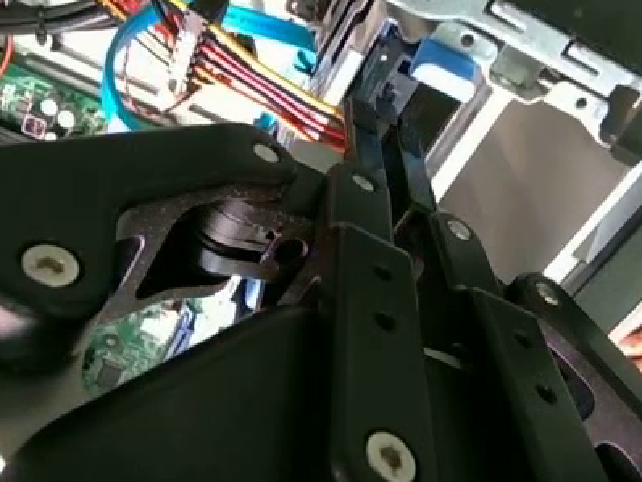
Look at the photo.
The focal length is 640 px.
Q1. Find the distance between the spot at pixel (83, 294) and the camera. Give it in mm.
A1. 70 mm

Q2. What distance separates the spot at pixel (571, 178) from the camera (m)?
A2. 0.224 m

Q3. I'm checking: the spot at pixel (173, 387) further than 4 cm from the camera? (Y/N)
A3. Y

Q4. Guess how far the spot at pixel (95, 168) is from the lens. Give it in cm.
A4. 8.7 cm

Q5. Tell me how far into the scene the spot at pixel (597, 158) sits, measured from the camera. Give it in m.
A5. 0.210 m

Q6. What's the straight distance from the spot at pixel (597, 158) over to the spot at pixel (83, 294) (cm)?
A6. 18.6 cm

